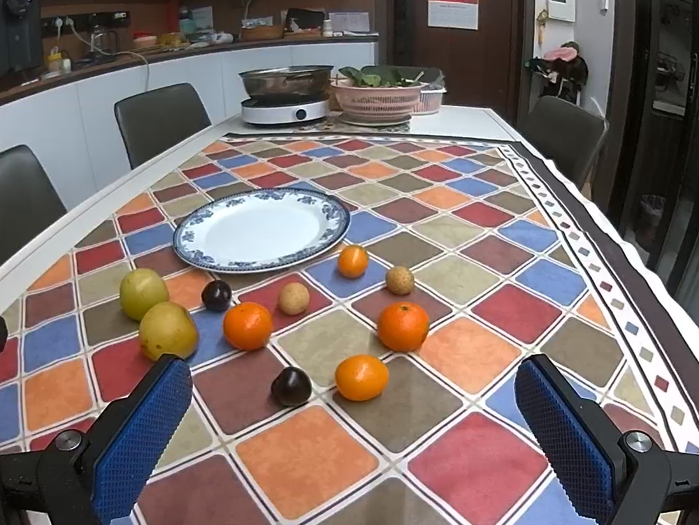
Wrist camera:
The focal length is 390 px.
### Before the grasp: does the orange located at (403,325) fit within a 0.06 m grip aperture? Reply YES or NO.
YES

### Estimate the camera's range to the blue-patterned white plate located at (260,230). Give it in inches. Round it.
19 in.

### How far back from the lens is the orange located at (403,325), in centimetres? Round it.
Roughly 29 cm.

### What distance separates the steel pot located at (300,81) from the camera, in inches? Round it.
I'd say 36 in.

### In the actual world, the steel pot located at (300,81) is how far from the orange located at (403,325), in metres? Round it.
About 0.80 m, straight-line.

